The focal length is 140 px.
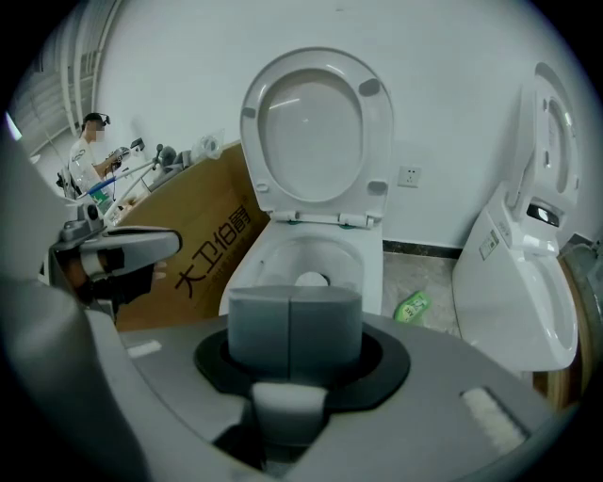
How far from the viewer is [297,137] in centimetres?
29.0

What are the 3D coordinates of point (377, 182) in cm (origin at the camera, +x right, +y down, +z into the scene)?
(15.6, -11.9, 27.4)

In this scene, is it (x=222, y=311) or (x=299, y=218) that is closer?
(x=222, y=311)

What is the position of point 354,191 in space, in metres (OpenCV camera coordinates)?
(0.117, -0.107, 0.311)

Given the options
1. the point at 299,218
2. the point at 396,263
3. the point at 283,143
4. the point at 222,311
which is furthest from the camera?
the point at 396,263

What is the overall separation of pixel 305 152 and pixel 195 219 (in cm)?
33.9

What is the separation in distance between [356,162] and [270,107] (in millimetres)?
235

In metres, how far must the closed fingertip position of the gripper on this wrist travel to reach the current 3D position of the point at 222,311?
0.273

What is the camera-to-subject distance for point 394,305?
21.72 inches

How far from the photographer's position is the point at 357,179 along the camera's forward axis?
0.949 ft

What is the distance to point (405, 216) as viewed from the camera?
57.7 centimetres

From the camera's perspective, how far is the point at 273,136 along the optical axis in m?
0.301

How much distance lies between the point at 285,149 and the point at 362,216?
0.258m

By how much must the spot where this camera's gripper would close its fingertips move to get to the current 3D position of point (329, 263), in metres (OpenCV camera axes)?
(0.090, 0.032, 0.360)

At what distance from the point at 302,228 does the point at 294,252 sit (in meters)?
0.099

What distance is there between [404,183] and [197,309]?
0.849m

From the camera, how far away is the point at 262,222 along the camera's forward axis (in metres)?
0.593

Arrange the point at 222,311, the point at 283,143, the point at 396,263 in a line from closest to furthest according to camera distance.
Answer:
the point at 222,311 → the point at 283,143 → the point at 396,263

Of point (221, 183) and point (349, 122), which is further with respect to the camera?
point (221, 183)

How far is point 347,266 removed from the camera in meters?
0.414

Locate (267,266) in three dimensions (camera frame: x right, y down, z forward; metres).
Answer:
(-0.118, 0.092, 0.434)

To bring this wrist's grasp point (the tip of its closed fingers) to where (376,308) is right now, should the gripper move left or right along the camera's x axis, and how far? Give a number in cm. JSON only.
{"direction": "right", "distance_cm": 14.2}

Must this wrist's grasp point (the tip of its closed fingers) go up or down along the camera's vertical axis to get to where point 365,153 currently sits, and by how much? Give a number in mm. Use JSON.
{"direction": "up", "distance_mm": 222}

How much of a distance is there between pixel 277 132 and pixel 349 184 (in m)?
0.212

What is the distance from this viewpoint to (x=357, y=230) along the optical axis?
380mm

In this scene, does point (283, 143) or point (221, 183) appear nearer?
point (283, 143)

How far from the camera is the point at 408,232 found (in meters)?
0.625
